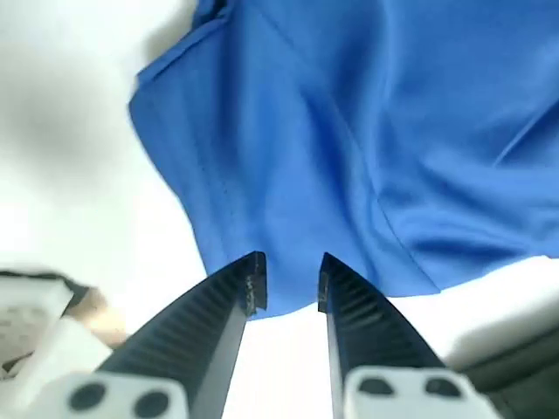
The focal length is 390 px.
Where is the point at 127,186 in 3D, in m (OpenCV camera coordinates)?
(-0.065, -0.010, 0.161)

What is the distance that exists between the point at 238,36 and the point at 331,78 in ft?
0.119

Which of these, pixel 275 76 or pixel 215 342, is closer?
pixel 215 342

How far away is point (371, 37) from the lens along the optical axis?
0.455 ft

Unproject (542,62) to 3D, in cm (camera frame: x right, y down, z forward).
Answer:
(9.3, -5.4, 14.3)

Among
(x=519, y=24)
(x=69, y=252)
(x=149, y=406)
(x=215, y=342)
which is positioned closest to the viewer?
(x=149, y=406)

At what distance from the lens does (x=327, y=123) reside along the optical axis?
15.2cm

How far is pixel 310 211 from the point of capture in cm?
16.7

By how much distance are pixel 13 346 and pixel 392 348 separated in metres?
0.173

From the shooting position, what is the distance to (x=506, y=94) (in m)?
0.148

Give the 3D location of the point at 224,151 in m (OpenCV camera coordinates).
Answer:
(-0.025, -0.023, 0.155)

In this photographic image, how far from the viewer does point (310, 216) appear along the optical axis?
0.550ft

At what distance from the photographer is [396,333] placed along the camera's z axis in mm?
93

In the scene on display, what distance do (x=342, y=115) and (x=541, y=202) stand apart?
9.3 cm

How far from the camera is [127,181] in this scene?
16.0 centimetres

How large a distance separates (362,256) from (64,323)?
13.5 centimetres

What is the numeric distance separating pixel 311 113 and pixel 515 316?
0.140 m

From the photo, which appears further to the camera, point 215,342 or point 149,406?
point 215,342

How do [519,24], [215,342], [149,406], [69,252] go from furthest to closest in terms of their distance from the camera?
[69,252], [519,24], [215,342], [149,406]

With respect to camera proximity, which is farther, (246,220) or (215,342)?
(246,220)

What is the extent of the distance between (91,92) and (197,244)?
0.073 meters

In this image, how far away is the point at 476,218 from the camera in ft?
0.553

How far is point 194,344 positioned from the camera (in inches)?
3.53
